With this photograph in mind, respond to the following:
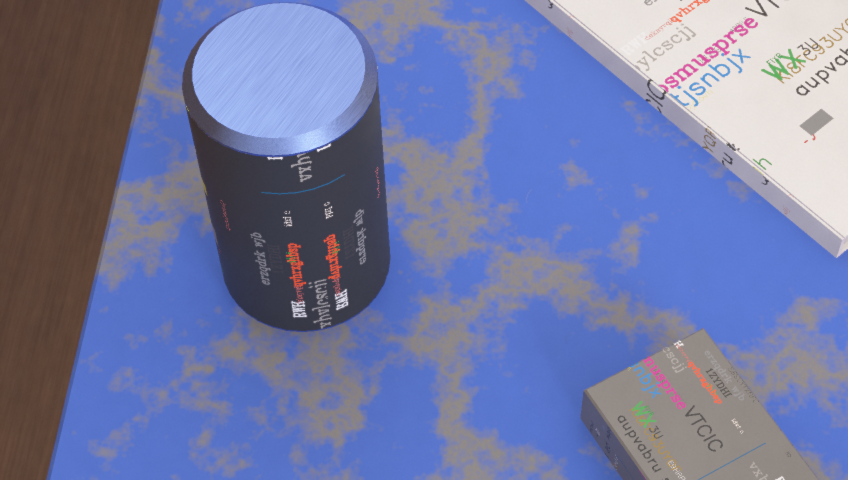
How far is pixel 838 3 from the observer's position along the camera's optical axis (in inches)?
28.78

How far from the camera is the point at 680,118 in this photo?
0.71 m

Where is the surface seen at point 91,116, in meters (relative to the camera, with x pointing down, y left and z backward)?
(-0.109, 0.293, -1.524)

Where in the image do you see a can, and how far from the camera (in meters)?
[291,162], 0.568 meters

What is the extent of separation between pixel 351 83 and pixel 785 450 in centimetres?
19.9

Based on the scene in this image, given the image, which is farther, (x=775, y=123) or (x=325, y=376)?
(x=775, y=123)

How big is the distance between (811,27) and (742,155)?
74 millimetres

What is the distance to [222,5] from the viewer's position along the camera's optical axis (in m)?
0.76

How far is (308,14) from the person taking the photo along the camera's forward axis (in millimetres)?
592

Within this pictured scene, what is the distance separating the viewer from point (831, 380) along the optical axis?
64.8 cm

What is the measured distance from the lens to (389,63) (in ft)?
2.42

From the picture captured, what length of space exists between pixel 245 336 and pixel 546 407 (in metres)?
0.12

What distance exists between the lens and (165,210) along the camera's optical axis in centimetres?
69.7

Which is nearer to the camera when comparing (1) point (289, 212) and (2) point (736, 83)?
(1) point (289, 212)

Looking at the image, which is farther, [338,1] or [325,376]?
[338,1]

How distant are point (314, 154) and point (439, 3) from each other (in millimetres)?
205

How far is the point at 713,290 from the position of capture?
67.0 centimetres

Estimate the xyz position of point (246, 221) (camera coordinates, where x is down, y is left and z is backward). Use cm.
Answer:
(-0.6, 6.2, -60.2)
